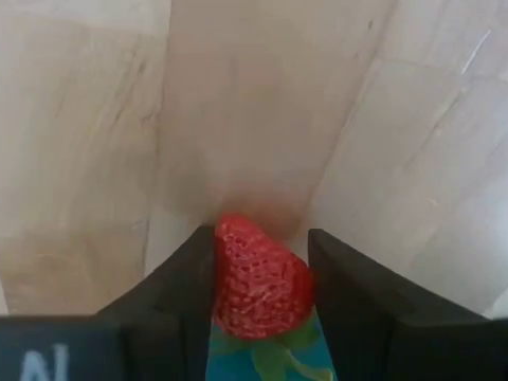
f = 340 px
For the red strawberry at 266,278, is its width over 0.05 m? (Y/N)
N.
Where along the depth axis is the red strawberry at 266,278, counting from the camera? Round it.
About 0.09 m.
